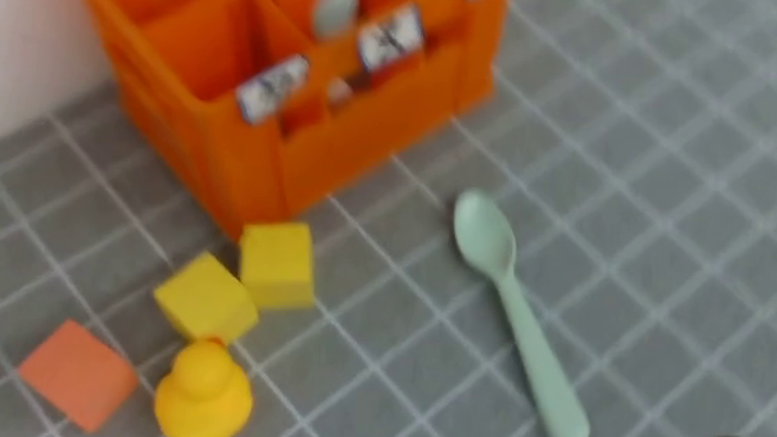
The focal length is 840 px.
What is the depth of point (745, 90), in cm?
58.2
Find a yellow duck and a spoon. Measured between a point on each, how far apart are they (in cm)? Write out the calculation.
Yellow duck: pixel (204, 398), depth ≈ 43.3 cm
Spoon: pixel (486, 239), depth ≈ 50.0 cm
Difference across the image ≈ 17.2 cm
Depth difference = 50.0 - 43.3 = 6.7 cm
Straight-line distance = √(difference across the image² + depth difference²) = √(17.2² + 6.7²) = 18.5 cm
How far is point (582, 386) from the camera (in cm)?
47.0
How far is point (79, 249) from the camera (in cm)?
49.4
